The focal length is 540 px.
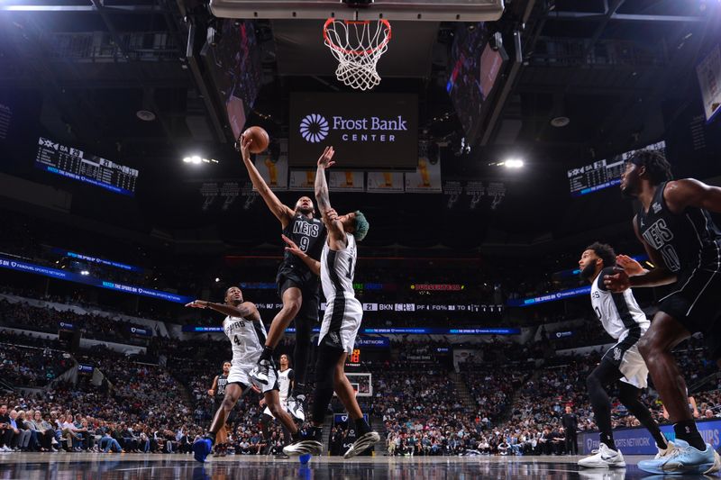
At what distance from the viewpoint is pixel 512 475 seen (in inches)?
127

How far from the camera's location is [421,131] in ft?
58.1

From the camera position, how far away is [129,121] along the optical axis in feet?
57.9

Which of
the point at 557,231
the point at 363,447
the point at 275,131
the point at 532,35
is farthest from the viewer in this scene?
the point at 557,231

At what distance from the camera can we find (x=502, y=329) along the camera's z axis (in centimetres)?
3272

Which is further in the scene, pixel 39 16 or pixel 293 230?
pixel 39 16

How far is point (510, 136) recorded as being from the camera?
1700cm

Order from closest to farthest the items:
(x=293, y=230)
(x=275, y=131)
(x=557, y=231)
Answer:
(x=293, y=230) < (x=275, y=131) < (x=557, y=231)

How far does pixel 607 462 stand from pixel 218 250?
105ft

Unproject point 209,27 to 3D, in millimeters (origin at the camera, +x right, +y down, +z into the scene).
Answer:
(-2482, -3497, 8844)

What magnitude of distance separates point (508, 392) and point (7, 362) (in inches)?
895

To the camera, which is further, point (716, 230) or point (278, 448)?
point (278, 448)

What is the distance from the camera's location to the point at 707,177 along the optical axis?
2189cm

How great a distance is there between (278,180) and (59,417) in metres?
9.82

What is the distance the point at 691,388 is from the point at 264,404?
1583 centimetres

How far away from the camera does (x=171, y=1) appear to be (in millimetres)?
10508

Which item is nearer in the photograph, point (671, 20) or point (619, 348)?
point (619, 348)

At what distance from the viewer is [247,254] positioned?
34.1 meters

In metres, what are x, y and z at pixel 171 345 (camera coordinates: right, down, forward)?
(-10.84, 6.05, 30.88)

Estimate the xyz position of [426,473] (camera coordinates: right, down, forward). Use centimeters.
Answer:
(47, 166, 382)

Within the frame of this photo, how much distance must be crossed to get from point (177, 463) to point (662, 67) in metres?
13.2

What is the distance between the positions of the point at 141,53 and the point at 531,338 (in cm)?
2793

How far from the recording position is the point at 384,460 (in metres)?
7.80
